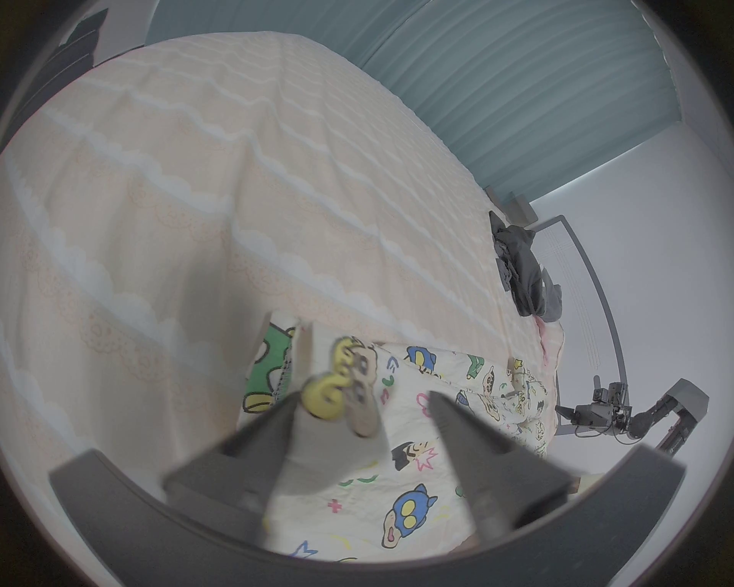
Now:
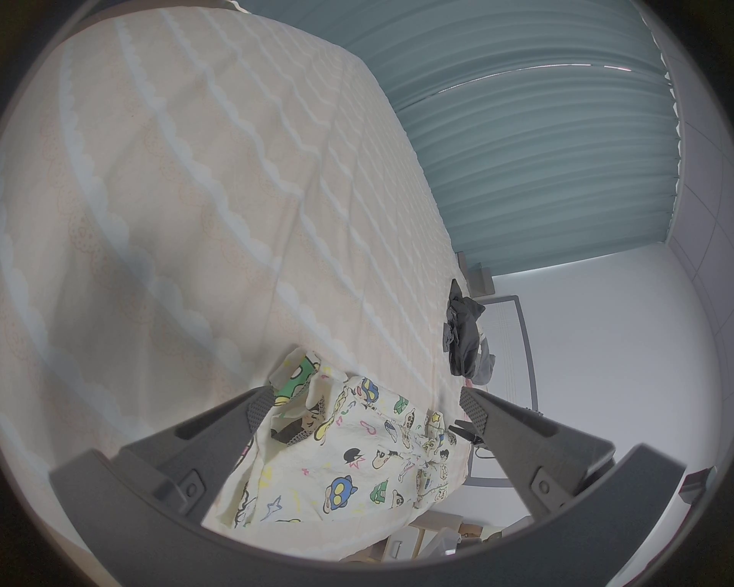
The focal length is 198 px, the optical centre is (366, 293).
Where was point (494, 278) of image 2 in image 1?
[532, 203]
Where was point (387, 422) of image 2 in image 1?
[460, 393]
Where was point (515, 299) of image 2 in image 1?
[562, 219]
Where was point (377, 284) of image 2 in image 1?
[395, 219]
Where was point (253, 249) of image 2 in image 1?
[197, 203]
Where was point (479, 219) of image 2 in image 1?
[494, 145]
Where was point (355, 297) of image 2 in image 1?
[368, 235]
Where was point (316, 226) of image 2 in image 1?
[285, 165]
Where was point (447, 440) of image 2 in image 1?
[540, 390]
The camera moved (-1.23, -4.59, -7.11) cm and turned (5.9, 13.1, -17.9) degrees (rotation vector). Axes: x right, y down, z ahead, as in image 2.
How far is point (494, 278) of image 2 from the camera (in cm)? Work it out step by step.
Same point in image 1: (532, 203)
Lens distortion: too large to triangulate
Estimated depth: about 178.2 cm
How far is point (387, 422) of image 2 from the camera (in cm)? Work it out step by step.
Same point in image 1: (460, 393)
Lens distortion: too large to triangulate
Estimated depth: about 22.8 cm
